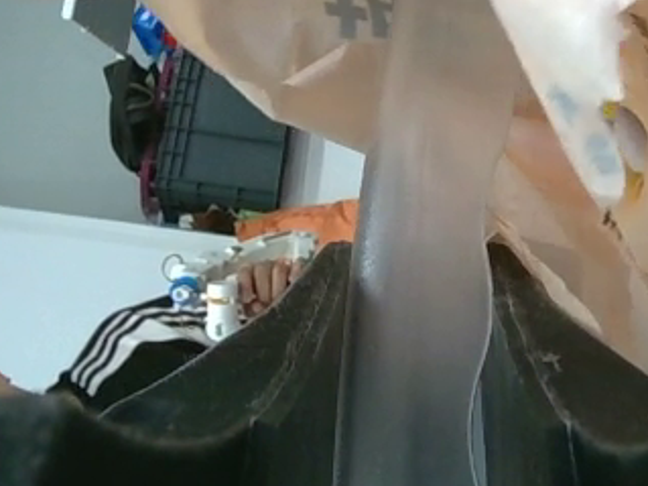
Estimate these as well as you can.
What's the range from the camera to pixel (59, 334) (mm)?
Looks like 2199 millimeters.
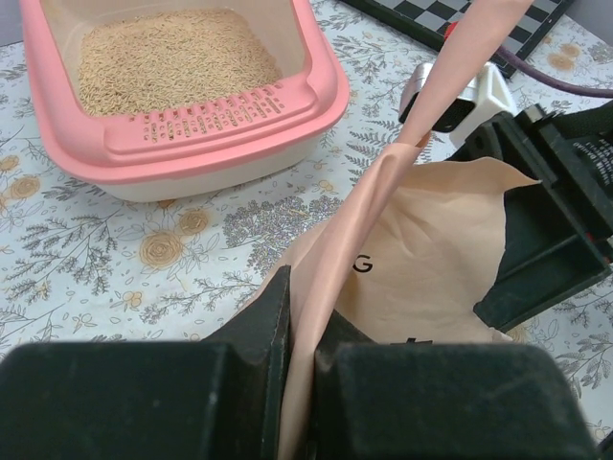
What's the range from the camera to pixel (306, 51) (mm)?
Looks like 350 millimeters.
